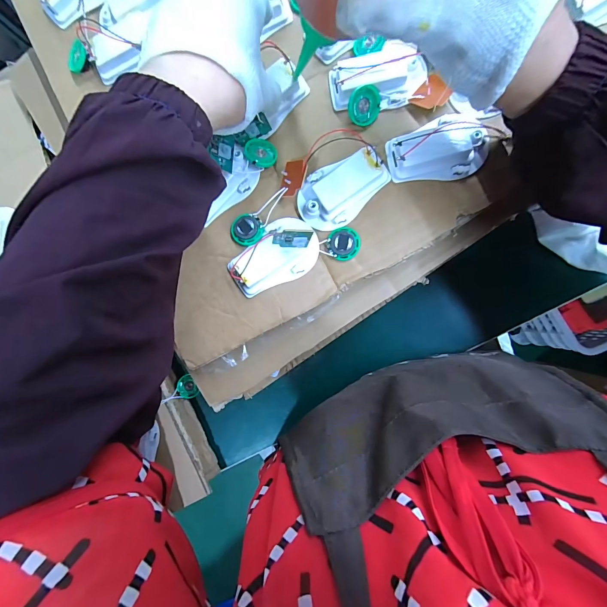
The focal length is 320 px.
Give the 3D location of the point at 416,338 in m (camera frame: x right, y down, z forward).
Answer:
(0.130, 0.040, 0.372)

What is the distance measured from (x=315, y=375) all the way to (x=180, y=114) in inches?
11.49

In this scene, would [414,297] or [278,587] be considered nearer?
[278,587]

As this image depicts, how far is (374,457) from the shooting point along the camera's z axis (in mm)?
200

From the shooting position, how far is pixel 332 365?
38.3 centimetres

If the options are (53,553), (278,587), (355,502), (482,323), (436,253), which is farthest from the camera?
(482,323)

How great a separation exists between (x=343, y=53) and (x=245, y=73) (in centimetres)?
13.3

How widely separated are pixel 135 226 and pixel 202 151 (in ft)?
0.180

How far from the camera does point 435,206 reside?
0.903 ft

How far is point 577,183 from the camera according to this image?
18.2 cm

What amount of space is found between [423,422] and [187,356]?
8.00 inches

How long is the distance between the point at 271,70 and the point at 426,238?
0.194 m

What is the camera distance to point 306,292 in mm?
287

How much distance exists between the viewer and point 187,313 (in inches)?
11.53

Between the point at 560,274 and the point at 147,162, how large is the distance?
403 mm

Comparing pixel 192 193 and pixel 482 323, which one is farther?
pixel 482 323

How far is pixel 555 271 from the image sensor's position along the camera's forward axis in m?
0.350

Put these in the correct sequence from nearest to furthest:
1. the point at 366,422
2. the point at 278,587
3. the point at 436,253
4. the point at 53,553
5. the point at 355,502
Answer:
the point at 53,553, the point at 278,587, the point at 355,502, the point at 366,422, the point at 436,253

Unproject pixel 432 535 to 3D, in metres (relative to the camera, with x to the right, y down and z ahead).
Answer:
(0.064, 0.115, 0.161)

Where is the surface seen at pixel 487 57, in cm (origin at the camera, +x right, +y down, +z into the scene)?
(8.9, -11.8, 15.6)

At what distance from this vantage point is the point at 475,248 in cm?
35.8

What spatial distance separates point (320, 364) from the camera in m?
0.383

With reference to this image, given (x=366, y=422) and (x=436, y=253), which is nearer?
(x=366, y=422)
